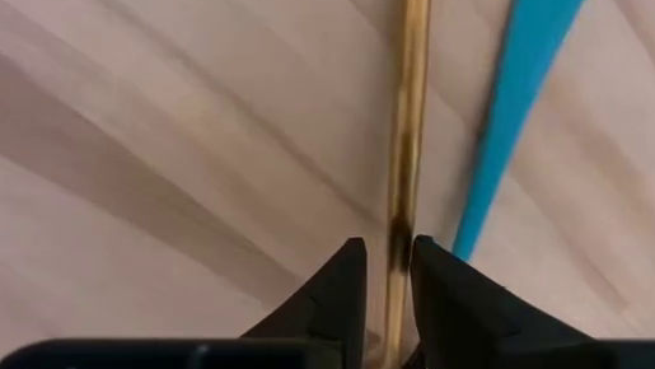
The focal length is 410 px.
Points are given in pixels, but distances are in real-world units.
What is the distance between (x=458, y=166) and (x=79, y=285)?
11.2 centimetres

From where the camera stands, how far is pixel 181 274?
4.71 inches

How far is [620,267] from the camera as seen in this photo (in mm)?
135

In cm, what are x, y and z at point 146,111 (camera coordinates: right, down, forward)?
(-4.5, -1.8, 10.6)

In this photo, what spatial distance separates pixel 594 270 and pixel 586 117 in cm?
5.4

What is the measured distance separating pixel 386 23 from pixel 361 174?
0.134 feet

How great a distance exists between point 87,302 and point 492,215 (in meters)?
0.12

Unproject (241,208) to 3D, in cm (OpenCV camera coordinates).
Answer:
(-2.4, 0.6, 11.6)

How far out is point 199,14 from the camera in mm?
101

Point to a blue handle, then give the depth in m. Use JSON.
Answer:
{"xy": [522, 92], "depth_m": 0.111}

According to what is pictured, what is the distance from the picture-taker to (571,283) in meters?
0.14

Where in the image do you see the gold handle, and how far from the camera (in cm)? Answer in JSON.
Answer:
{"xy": [401, 223], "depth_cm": 11.4}

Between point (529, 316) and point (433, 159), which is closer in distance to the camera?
point (529, 316)

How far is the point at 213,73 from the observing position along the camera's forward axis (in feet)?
0.34

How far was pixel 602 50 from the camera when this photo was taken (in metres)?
0.11

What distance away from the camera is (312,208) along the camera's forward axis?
11.8 centimetres

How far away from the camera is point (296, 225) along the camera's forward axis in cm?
11.9

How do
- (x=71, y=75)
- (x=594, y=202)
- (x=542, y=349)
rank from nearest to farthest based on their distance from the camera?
1. (x=542, y=349)
2. (x=71, y=75)
3. (x=594, y=202)

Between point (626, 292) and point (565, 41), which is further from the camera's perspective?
point (626, 292)
